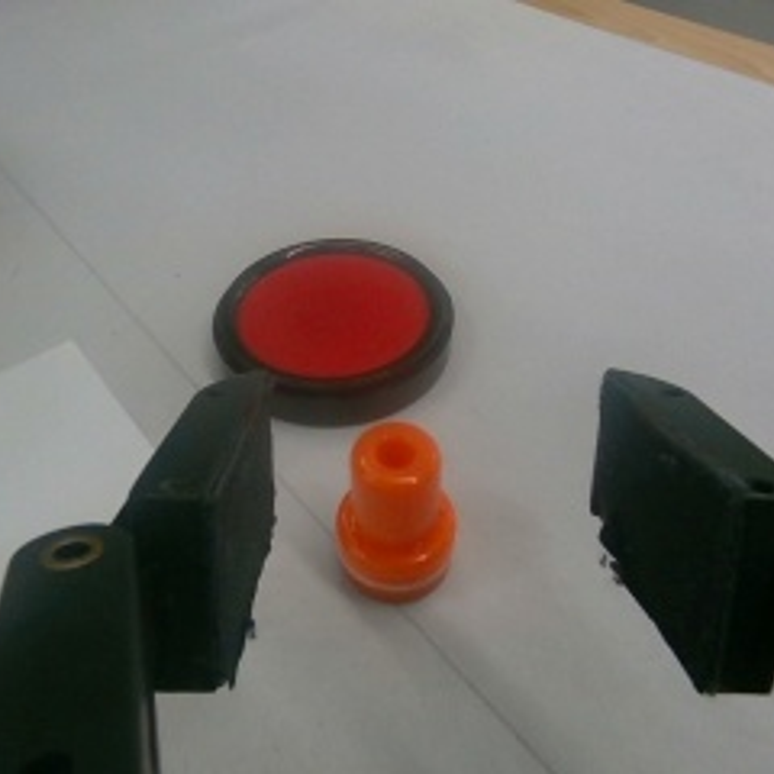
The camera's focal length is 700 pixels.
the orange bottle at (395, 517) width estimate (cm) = 2.4
